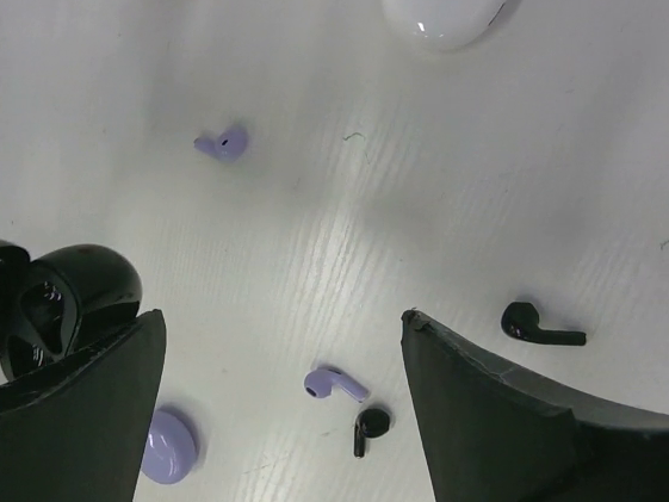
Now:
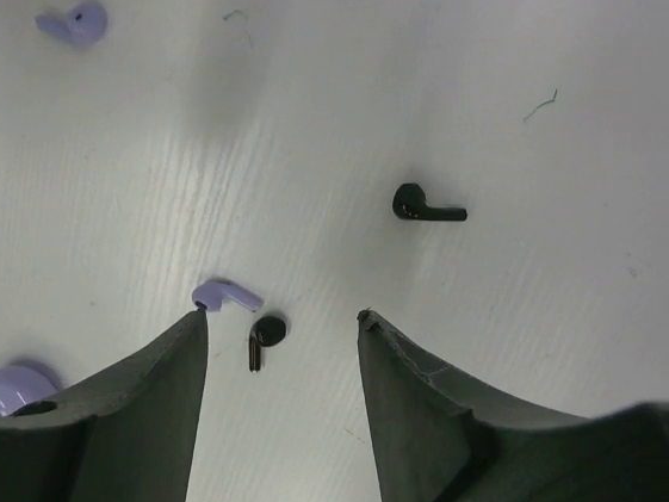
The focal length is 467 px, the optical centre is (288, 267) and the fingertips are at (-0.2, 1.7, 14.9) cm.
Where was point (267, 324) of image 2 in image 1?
[370, 416]
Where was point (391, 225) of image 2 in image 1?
[500, 340]
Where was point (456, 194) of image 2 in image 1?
[574, 318]
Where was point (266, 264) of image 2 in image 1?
[374, 359]
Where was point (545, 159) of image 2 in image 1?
out of view
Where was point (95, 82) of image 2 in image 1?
[236, 190]
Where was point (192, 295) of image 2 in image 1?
[305, 379]
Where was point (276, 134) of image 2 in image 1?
[388, 242]
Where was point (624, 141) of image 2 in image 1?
out of view
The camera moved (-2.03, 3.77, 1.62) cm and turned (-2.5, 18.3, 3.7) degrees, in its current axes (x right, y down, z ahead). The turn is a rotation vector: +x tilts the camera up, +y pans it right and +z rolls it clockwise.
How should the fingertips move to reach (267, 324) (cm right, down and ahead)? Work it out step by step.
Same point in image 1: (370, 416)
Lens distortion: small
With the camera's turn undone = (370, 416) rotated by (2.5, -18.3, -3.7) degrees = (228, 392)
Disparity in y = 392 - 324 = 68 px
Pixels from centre = 392 - 267 = 125 px
Depth = (focal length * move down - pixels from centre * move ahead) / disparity = (467 * 3.77 - 125 * 1.62) / 68 = (1760.59 - 202.5) / 68 = 1558.09 / 68 = 22.9 cm
Right of the camera = (x - centre x) * depth / focal length = (267 - 288) * 22.9 / 467 = -1.0 cm
Down from the camera = (y - centre y) * depth / focal length = (324 - 267) * 22.9 / 467 = 2.8 cm
From the fingertips = (right, down, depth) - fingertips = (-1.0, 2.8, 22.9) - (-0.2, 1.7, 14.9) = (-0.8, 1.1, 8.0) cm
Would the fingertips close on that exact spot? no
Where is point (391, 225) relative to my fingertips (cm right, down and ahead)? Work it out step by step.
Same point in image 1: (500, 340)
Lens distortion: small
With the camera's turn undone = (500, 340) rotated by (2.5, -18.3, -3.7) degrees = (341, 306)
Disparity in y = 306 - 225 = 81 px
Pixels from centre = 306 - 267 = 39 px
Depth = (focal length * move down - pixels from centre * move ahead) / disparity = (467 * 3.77 - 39 * 1.62) / 81 = (1760.59 - 63.18) / 81 = 1697.41 / 81 = 21.0 cm
Right of the camera = (x - centre x) * depth / focal length = (391 - 288) * 21.0 / 467 = 4.6 cm
Down from the camera = (y - centre y) * depth / focal length = (225 - 267) * 21.0 / 467 = -1.9 cm
From the fingertips = (right, down, depth) - fingertips = (4.6, -1.9, 21.0) - (-0.2, 1.7, 14.9) = (4.8, -3.6, 6.1) cm
Would the fingertips close on that exact spot? no
